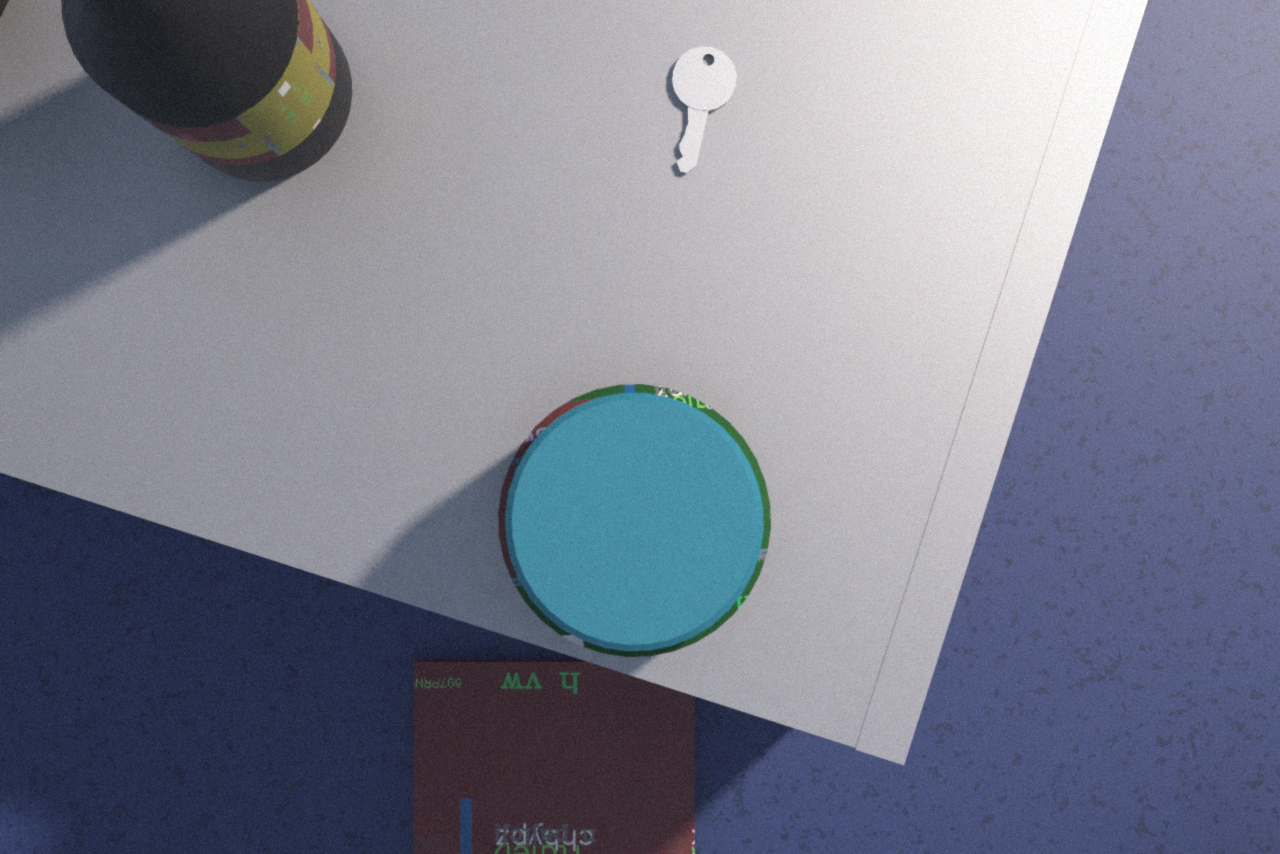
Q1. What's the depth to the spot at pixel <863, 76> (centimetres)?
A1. 73.3 centimeters.

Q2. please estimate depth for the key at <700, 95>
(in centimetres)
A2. 72.9 centimeters.

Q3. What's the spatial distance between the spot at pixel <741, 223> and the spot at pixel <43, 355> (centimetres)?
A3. 23.3 centimeters.

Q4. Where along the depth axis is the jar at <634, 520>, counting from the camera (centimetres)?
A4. 63.5 centimeters.

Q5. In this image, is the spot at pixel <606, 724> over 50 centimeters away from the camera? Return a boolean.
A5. True

